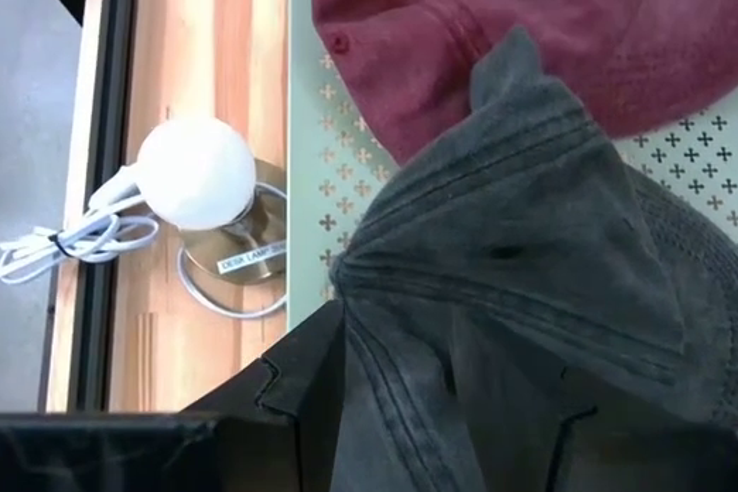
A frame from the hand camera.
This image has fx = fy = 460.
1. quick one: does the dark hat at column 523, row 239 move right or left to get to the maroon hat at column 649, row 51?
right
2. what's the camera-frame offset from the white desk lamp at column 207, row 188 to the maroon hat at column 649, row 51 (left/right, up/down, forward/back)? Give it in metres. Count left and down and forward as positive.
-0.205, -0.059, -0.023
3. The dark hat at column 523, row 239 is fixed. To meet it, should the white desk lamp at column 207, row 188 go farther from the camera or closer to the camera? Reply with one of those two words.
closer
